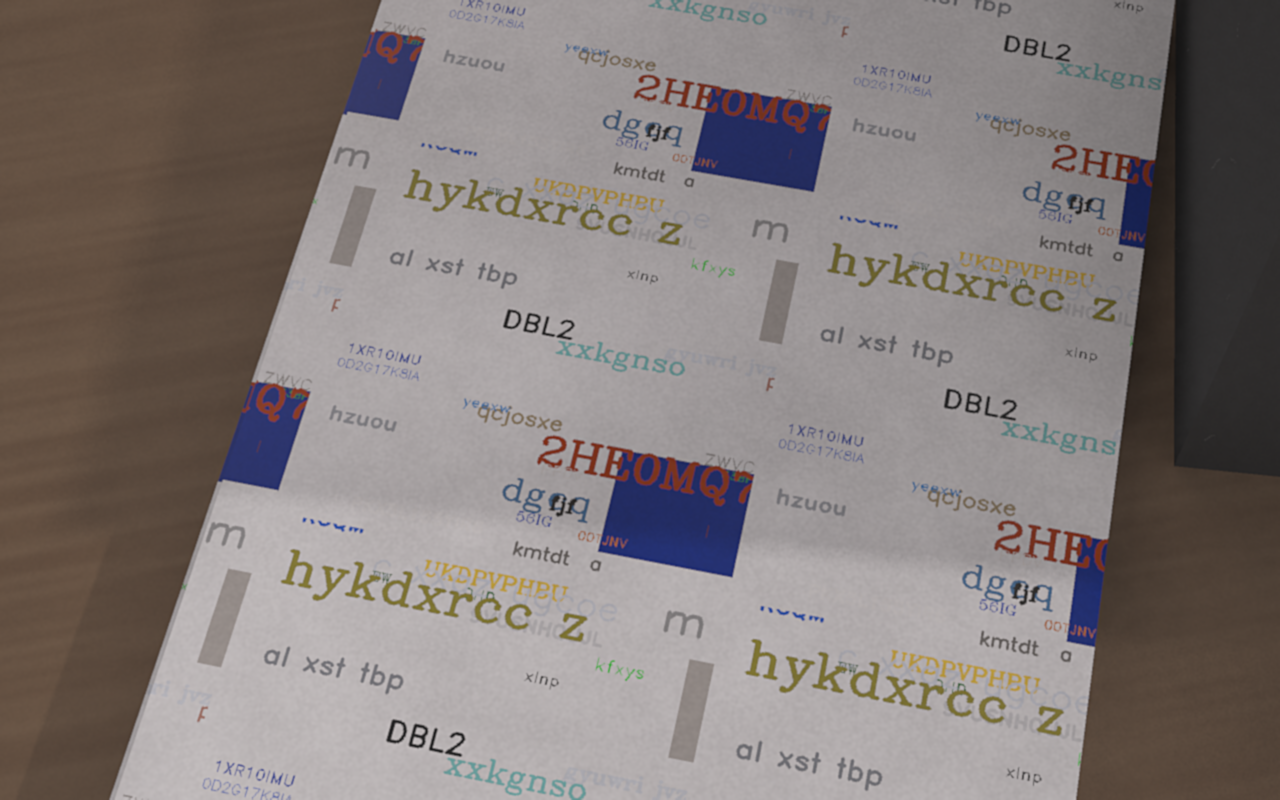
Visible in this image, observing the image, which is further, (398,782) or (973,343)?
(973,343)

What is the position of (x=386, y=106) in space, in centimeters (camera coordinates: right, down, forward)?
(-4.3, -5.0, 37.8)

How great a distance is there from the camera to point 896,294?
359 millimetres

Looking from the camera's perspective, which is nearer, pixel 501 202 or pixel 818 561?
pixel 818 561

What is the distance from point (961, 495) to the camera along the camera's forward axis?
1.121 feet

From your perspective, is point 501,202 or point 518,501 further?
point 501,202

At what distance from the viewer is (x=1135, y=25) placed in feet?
1.26

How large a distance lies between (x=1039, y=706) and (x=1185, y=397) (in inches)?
2.41

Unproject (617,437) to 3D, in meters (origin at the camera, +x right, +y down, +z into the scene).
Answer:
(-0.004, 0.006, 0.347)

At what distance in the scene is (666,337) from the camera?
356mm

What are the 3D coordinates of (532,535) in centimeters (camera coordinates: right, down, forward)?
(-1.7, 2.1, 33.9)

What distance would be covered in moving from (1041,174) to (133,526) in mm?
161

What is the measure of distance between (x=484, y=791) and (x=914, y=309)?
0.10 m

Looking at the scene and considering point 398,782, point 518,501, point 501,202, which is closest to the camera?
point 398,782

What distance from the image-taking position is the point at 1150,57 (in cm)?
38.2

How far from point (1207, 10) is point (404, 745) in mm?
180

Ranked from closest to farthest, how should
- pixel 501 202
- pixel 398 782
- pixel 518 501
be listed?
pixel 398 782 < pixel 518 501 < pixel 501 202

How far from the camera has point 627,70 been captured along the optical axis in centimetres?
38.1

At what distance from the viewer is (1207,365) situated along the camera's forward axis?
1.111 ft

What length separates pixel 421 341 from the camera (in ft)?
1.17

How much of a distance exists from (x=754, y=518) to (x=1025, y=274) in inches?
2.49

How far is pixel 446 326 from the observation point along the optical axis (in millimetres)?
357

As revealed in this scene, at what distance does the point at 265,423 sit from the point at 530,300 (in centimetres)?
4.7
